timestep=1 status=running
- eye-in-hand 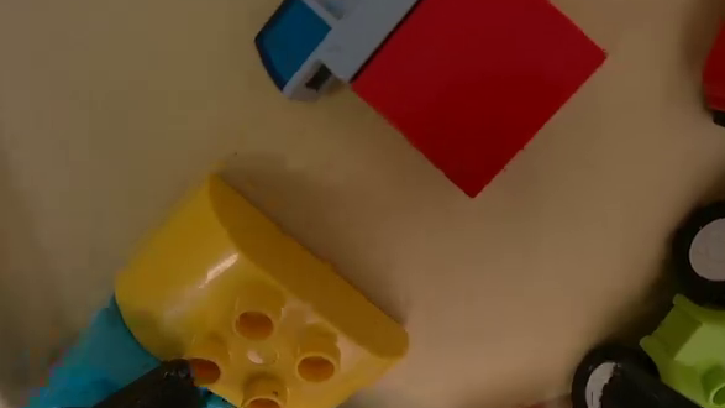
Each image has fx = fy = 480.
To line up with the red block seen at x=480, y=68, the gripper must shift right.
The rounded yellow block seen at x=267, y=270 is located 1.4 inches from the end effector's fingertips.
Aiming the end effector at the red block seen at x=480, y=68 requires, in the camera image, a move up.
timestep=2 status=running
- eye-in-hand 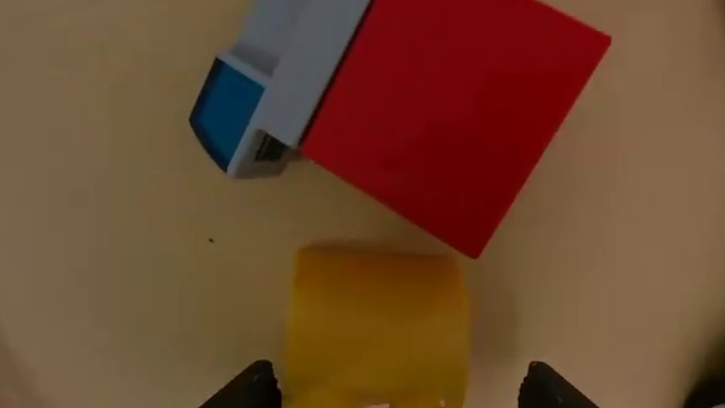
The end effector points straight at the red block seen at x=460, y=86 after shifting 0.3 inches to the right and 2.3 inches up.
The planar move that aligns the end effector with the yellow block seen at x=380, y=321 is 0.1 inches to the left and 0.7 inches up.
